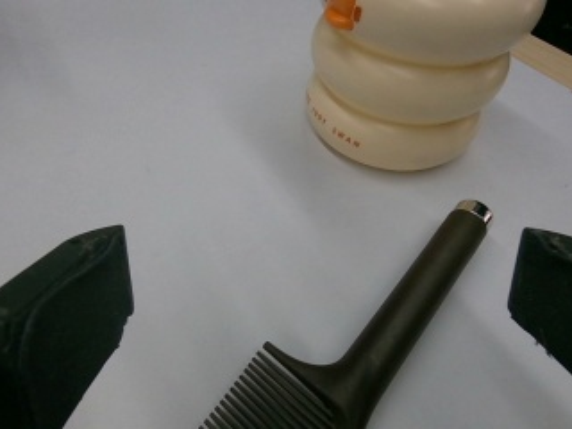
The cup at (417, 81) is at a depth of 7 in.
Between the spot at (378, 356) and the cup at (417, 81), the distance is 5 in.
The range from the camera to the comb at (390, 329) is 6 in.
